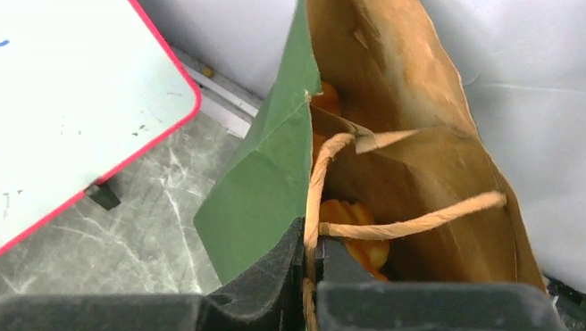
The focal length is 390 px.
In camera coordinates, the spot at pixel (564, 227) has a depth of two hundred eighty-six millimetres.
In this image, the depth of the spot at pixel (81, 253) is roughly four hundred eleven millimetres.
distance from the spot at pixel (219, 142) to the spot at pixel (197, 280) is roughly one hundred forty-seven millimetres
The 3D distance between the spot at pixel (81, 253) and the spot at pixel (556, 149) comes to four hundred thirty millimetres.
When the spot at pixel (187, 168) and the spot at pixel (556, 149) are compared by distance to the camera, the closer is the spot at pixel (556, 149).
